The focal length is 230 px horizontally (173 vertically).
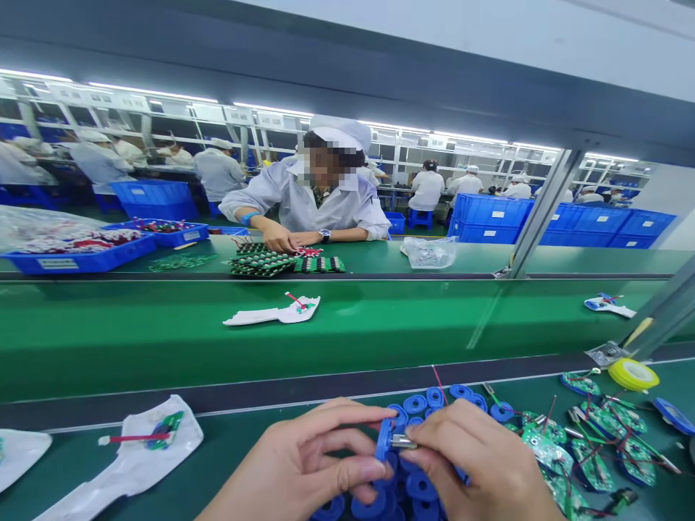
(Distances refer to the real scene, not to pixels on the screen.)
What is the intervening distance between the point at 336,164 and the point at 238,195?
0.372m

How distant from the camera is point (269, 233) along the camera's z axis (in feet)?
2.521

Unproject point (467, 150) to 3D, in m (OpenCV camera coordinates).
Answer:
(2.066, -2.590, 3.537)

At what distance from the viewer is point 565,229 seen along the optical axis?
1.652 meters

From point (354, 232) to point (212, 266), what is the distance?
0.448 metres

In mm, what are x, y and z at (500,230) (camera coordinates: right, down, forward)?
(1330, -360, 1707)

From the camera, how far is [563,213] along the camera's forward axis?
1601 millimetres

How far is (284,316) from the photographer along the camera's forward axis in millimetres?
472

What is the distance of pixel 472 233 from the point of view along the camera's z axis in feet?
5.724

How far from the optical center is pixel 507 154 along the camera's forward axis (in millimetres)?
3220

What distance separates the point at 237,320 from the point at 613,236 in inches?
127.56

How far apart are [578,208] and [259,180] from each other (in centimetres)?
245.0

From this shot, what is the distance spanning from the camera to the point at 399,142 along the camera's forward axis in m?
3.273

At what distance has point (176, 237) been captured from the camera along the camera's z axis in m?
0.867

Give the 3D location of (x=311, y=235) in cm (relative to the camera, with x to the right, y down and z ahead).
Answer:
(-11.4, -11.4, 85.6)

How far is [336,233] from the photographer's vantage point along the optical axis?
3.021ft
